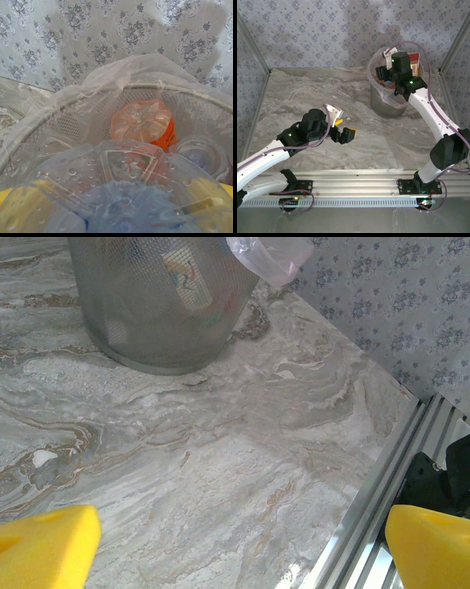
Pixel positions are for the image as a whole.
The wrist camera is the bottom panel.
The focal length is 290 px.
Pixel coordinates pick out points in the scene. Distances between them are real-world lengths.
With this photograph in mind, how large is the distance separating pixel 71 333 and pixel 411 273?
2.028ft

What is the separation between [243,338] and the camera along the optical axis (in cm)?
50.4

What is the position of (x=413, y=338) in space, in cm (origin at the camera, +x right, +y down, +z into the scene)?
(37.9, -16.2, 61.7)

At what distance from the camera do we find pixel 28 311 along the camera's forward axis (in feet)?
1.254

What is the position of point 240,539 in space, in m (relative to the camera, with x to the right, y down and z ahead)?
(0.002, 0.142, 0.321)

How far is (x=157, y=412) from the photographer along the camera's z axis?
1.210 ft

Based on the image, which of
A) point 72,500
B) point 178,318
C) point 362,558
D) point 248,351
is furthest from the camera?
point 248,351

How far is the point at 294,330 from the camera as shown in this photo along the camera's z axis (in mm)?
570

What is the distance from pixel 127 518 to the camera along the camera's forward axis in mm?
293

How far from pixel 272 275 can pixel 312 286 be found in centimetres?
48.9

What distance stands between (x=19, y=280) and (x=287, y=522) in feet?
1.615

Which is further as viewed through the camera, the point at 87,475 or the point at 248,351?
the point at 248,351

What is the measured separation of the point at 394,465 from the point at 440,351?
0.980 feet

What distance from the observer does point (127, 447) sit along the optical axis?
1.087ft

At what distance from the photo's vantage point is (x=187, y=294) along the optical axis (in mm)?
302

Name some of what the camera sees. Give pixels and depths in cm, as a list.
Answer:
- aluminium rail (371, 519): 40.0 cm
- bottle label (187, 277): 28.5 cm

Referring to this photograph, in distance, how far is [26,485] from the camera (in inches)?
10.91

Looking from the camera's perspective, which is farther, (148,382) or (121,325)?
(148,382)
